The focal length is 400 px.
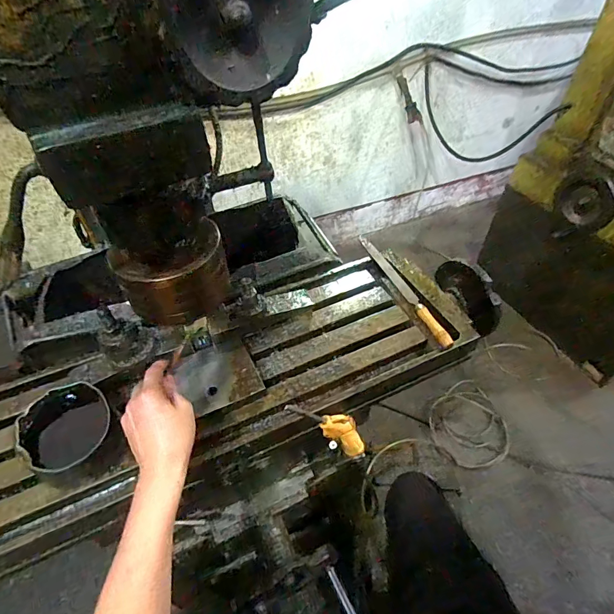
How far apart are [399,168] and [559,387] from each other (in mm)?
1246

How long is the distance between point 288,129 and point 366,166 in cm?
48.1

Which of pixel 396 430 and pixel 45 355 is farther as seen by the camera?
pixel 396 430

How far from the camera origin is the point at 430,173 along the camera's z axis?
6.909ft

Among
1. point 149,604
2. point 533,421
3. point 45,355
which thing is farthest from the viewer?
point 533,421

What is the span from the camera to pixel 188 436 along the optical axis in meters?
0.406

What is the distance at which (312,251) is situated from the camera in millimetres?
710

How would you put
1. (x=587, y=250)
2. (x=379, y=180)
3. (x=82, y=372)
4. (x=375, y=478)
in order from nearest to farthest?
(x=82, y=372)
(x=375, y=478)
(x=587, y=250)
(x=379, y=180)

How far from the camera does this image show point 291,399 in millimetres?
539

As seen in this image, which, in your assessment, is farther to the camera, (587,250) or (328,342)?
(587,250)

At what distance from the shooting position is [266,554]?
0.583m

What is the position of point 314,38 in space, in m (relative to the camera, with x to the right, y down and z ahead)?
(0.028, -0.984, 1.449)

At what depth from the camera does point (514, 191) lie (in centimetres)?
162.6

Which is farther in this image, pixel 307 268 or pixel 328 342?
pixel 307 268

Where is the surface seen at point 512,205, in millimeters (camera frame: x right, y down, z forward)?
(867, -430, 1667)

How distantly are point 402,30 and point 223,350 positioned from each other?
5.045ft

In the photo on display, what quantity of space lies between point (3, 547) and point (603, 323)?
5.709 feet

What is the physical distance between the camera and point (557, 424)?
154.7cm

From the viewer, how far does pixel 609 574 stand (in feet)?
3.726

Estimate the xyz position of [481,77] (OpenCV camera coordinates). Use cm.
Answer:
(82.2, -108.0, 186.0)

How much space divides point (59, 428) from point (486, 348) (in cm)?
154.5

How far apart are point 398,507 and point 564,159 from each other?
51.21 inches

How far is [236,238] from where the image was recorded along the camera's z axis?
2.723 ft
